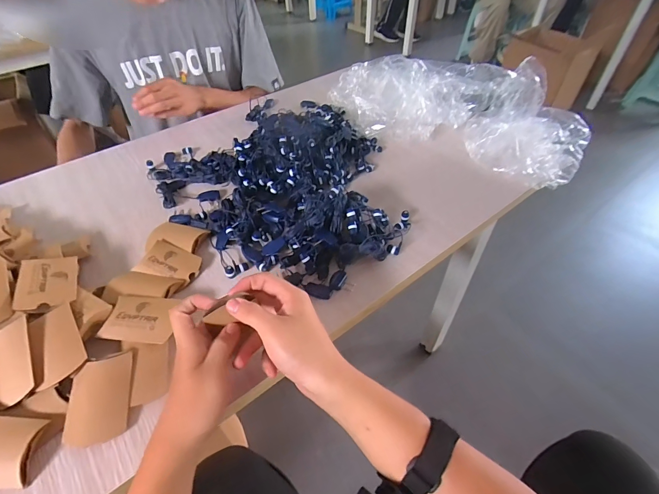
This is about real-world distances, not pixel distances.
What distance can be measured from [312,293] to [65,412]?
281 mm

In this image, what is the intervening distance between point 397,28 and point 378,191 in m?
2.377

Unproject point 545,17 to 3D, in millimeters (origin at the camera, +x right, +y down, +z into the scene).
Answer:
(1083, -1150, 1767)

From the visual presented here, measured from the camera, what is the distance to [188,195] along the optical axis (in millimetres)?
582

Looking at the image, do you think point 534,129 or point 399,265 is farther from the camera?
point 534,129

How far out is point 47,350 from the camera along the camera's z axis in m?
0.370

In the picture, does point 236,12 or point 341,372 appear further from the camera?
point 236,12

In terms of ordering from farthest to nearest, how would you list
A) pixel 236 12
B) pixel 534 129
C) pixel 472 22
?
pixel 472 22, pixel 236 12, pixel 534 129

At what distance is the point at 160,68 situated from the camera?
0.742 meters

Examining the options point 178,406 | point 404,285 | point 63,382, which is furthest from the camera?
point 404,285

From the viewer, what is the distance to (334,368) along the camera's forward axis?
0.318 m

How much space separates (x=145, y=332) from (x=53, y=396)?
99 millimetres

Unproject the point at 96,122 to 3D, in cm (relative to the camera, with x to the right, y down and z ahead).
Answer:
(-54.7, -29.1, 82.6)

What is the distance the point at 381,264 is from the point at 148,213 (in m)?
0.374

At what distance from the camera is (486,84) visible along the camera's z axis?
2.076ft

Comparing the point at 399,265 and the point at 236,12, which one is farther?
the point at 236,12

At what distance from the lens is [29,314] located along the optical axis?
381 mm

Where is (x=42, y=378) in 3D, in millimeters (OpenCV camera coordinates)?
(-293, 134, 360)

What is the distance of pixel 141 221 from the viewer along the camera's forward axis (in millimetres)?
548

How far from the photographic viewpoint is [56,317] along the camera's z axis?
0.387 meters

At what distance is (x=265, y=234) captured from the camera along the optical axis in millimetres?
497

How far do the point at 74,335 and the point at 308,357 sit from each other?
265 millimetres

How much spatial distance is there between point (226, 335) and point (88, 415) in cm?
16.3
